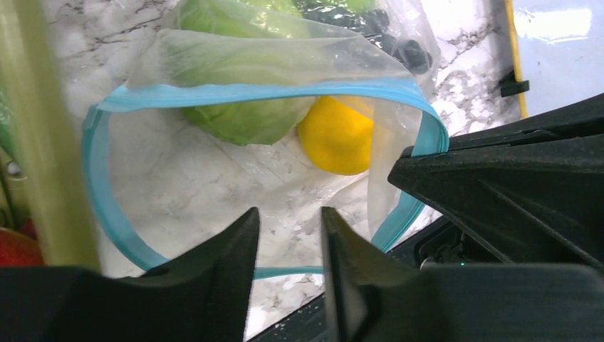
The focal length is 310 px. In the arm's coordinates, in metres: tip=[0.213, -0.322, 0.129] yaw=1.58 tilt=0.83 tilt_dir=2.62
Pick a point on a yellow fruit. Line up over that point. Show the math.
Yellow fruit: pixel (334, 127)
Going straight down, the gripper lands at: (224, 174)
Offset right in the image ≈ 0.075 m
Offset up in the image ≈ 0.038 m
Image right, in the arm's axes = (cos(yaw), sin(yaw)) = (cos(1.58), sin(1.58)) = (-0.009, 1.000)
Image up, in the arm's axes = (-sin(yaw), cos(yaw)) = (-1.000, -0.009)
Move = offset right · image right + offset up · image up = 0.075 · (-0.009, 1.000) + 0.038 · (-1.000, -0.009) = (-0.039, 0.075) m
New position = tip + move = (0.213, -0.322) + (-0.039, 0.075) = (0.174, -0.247) m
Length of the move = √((-0.039)² + 0.075²) = 0.085 m
Already lined up (within 0.02 m)? 0.085 ≥ 0.02, so no
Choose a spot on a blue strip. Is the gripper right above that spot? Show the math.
Blue strip: pixel (399, 90)
Going straight down, the gripper lands at: (224, 174)
Offset right in the image ≈ 0.026 m
Offset up in the image ≈ 0.056 m
Image right, in the arm's axes = (cos(yaw), sin(yaw)) = (cos(1.58), sin(1.58)) = (-0.009, 1.000)
Image up, in the arm's axes = (-sin(yaw), cos(yaw)) = (-1.000, -0.009)
Move = offset right · image right + offset up · image up = 0.026 · (-0.009, 1.000) + 0.056 · (-1.000, -0.009) = (-0.056, 0.025) m
New position = tip + move = (0.213, -0.322) + (-0.056, 0.025) = (0.157, -0.297) m
Length of the move = √((-0.056)² + 0.025²) = 0.061 m
Lined up (within 0.02 m)? 0.061 ≥ 0.02, so no
